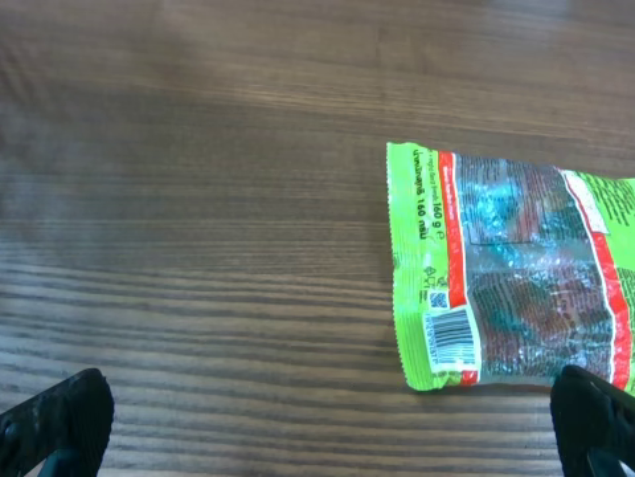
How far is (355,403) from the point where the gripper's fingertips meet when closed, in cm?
10.7

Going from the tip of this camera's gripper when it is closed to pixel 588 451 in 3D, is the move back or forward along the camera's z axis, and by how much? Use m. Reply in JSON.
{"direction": "back", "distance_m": 0.018}

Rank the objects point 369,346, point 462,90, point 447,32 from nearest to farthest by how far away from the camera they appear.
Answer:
point 369,346
point 462,90
point 447,32

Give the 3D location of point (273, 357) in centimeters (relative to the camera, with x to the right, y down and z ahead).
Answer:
(-2.0, 5.5, 19.9)

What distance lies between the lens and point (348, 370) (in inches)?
7.87

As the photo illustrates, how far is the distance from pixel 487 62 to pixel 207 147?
0.753 feet

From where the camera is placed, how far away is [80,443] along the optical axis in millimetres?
85

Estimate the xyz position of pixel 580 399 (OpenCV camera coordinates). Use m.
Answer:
(0.051, 0.031, 0.080)

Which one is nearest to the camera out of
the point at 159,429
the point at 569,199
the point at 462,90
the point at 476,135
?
the point at 159,429

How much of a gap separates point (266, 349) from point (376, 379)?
0.053 metres

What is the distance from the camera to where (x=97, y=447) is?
9.1 centimetres

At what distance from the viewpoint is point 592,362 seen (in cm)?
18.8

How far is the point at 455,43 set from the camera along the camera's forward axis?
1.115ft

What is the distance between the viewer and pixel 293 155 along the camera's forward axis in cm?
26.0

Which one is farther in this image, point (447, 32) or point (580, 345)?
point (447, 32)

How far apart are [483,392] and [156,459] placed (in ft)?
0.484

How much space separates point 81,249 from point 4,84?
0.128 metres

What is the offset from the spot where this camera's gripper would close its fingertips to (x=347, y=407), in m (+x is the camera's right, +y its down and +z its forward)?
(0.010, 0.042, 0.097)

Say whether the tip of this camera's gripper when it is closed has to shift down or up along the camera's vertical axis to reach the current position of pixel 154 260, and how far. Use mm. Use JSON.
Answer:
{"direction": "up", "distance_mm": 23}

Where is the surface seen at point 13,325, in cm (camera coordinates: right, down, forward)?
(-13.3, 3.8, 19.3)

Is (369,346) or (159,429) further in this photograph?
(369,346)

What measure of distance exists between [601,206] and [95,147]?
0.285 metres

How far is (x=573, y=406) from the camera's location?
8.2cm

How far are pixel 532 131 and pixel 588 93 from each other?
8.0 centimetres

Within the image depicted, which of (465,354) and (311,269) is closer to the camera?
(465,354)

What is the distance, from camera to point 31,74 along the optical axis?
26.6cm

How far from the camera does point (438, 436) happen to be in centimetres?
19.0
